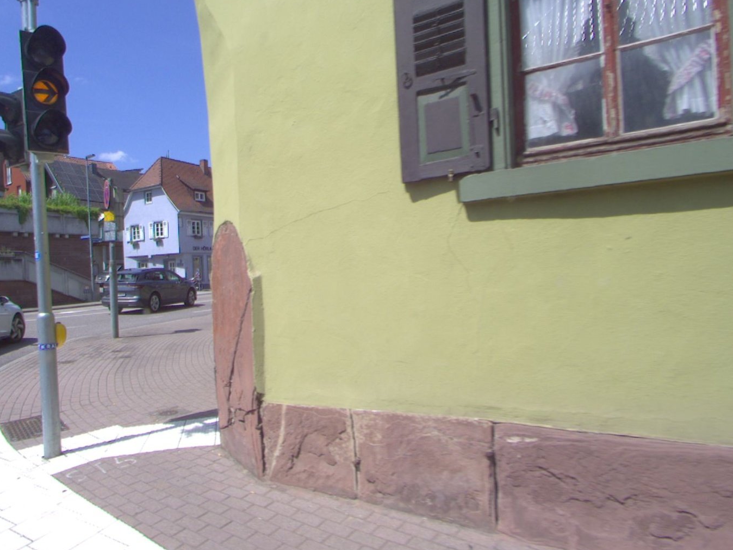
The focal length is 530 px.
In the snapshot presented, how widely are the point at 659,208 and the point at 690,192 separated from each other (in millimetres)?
125

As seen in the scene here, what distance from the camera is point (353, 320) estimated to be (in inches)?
125

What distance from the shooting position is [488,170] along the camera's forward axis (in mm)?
2777

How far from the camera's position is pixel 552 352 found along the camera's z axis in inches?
106

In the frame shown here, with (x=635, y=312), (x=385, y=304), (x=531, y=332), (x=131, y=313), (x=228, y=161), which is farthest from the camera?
(x=131, y=313)

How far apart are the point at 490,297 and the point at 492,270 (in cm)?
14

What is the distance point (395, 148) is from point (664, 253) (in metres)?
1.40

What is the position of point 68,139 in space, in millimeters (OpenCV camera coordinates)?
(-2321, -1014, 3947)

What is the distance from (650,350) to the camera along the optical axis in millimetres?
2538

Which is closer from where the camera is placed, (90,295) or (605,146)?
(605,146)

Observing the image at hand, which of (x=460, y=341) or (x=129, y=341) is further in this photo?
(x=129, y=341)

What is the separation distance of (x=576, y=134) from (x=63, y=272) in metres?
31.1

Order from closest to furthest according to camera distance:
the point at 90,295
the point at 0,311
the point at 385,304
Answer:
1. the point at 385,304
2. the point at 0,311
3. the point at 90,295

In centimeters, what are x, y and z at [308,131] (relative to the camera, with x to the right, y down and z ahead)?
(-37, -85, 329)

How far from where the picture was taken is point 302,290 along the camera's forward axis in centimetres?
333

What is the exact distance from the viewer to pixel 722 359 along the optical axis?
7.96 feet

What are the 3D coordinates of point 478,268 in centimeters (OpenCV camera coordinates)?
(58, -3, 286)

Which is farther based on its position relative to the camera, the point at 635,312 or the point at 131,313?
the point at 131,313

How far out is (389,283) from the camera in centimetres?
309

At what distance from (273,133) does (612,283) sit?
6.90ft

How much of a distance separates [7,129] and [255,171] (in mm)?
2417

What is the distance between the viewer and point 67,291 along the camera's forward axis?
28.4 m

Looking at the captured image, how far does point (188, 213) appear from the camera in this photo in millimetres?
39258
